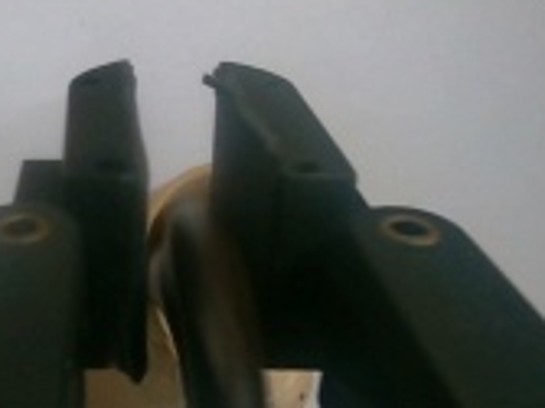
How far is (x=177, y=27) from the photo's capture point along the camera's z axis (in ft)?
1.044

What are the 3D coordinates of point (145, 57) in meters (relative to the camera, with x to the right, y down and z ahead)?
(-0.055, -0.064, 0.301)

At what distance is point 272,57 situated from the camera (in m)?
0.352

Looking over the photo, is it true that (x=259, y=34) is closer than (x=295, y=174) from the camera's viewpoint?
No

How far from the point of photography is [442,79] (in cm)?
43.6

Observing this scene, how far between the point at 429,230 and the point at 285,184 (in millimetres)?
17

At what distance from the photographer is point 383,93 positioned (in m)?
0.398

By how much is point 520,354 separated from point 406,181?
0.322 metres

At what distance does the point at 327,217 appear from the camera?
89 mm

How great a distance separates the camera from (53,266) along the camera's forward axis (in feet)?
0.235

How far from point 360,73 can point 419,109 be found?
43mm

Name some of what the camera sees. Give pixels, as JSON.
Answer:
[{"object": "cup", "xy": [128, 406]}]

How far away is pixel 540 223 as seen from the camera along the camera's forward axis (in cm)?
45.2

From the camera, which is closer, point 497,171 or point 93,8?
point 93,8

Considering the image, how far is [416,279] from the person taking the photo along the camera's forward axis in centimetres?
7.6

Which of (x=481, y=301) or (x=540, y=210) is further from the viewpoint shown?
(x=540, y=210)

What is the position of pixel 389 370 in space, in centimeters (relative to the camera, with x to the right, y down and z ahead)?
(1.1, 1.6, 7.3)
